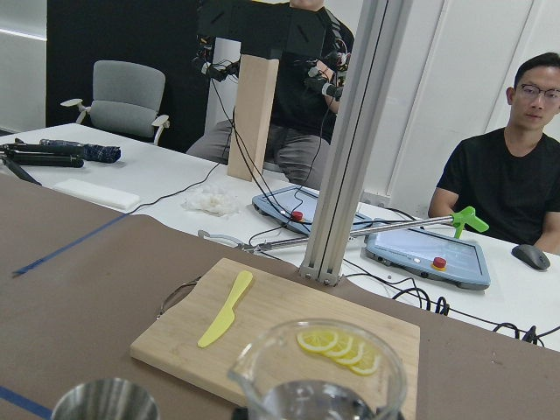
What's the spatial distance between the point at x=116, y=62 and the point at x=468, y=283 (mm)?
2368 mm.
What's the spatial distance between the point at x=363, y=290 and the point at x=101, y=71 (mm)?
2400 mm.
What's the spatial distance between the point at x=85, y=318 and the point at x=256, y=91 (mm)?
912 mm.
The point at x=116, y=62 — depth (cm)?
248.1 cm.
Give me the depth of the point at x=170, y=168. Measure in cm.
134.7 cm.
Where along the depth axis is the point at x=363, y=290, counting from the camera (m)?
0.682 m.
